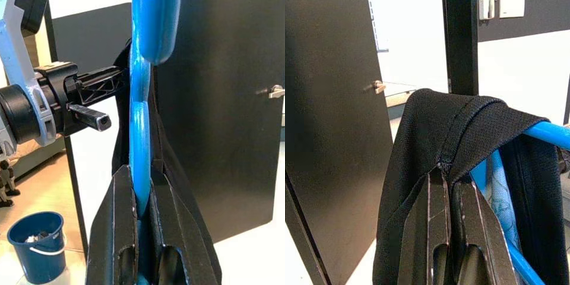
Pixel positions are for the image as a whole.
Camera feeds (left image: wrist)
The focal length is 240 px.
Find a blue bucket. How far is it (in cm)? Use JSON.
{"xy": [41, 250], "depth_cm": 104.1}
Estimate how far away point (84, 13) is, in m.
0.964
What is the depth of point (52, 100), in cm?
20.0
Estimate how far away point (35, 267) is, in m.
1.046
